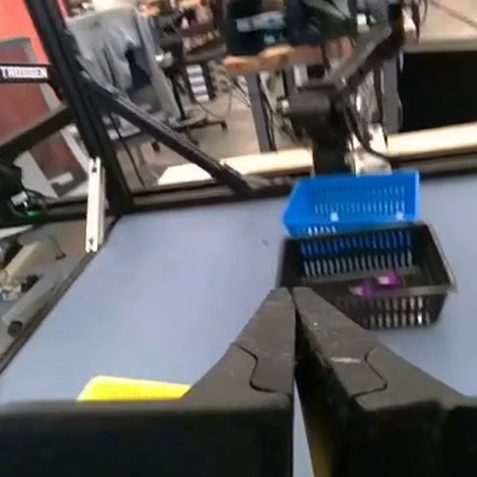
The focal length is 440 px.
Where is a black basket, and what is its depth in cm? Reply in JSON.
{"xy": [338, 263], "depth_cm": 48.6}
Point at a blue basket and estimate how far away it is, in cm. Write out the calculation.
Pixel: (338, 202)
Opposite edges: (286, 209), (418, 195)
Size in pixels = √((418 - 286)² + (209 - 195)²) = 133 px
Physical size ≈ 16.4 cm
Depth = focal length × physical size / size in pixels = 440 × 16.4 / 133 = 54.3 cm
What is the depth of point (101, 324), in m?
0.519
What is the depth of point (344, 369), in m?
0.067
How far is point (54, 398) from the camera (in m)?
0.433
